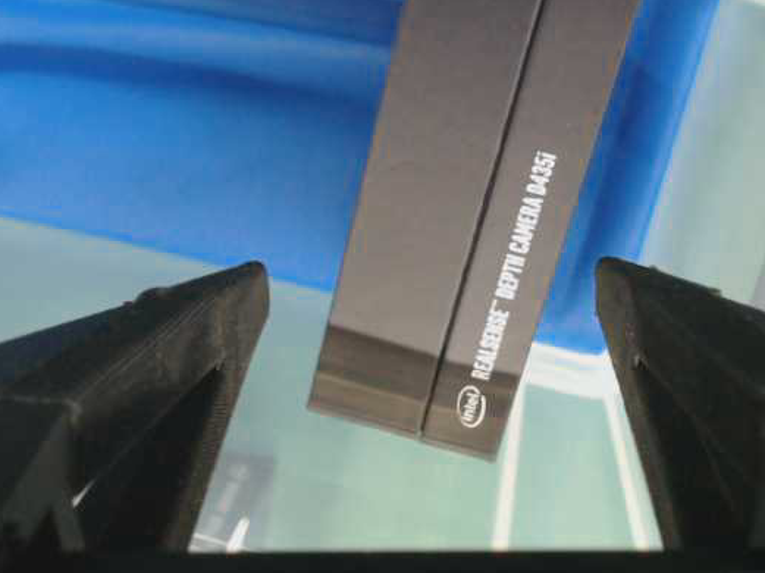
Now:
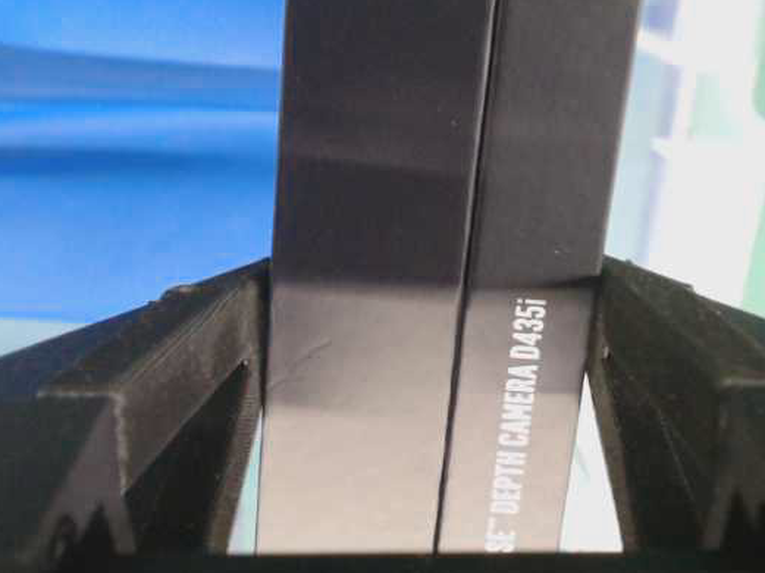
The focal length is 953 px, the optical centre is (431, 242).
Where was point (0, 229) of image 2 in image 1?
[68, 132]
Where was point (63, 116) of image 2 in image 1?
[150, 19]
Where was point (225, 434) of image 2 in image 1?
on the gripper
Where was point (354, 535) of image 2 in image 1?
hidden
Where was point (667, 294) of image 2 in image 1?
on the gripper
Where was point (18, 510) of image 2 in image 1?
on the gripper
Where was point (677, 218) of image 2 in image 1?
out of view
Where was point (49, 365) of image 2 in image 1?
on the gripper
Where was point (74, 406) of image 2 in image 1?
on the gripper
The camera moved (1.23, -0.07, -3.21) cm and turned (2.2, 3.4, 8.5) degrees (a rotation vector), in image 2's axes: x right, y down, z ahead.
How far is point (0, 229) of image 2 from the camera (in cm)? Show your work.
Match in image 1: (68, 132)
Lens distortion: small
Without the rotation = (68, 132) rotated by (-2.2, -3.4, -8.5) degrees = (-7, 227)
Shift in x = -7 - 0 = -7 px, too small to triangulate
Estimated depth ≈ 35.9 cm
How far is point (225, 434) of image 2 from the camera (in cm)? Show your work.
Match in image 1: it moves with the camera, so can't triangulate
Estimated depth ≈ 13.4 cm
